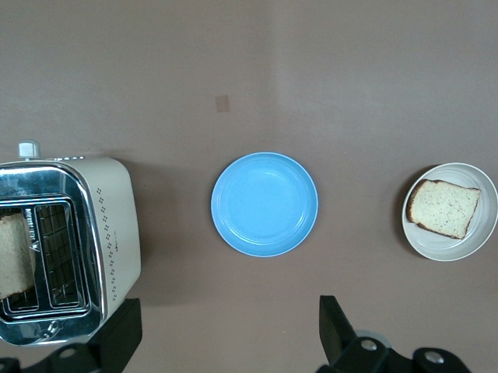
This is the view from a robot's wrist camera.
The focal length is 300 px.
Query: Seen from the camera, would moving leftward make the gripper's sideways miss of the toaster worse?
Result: No
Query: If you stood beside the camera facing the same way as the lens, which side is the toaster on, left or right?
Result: Left
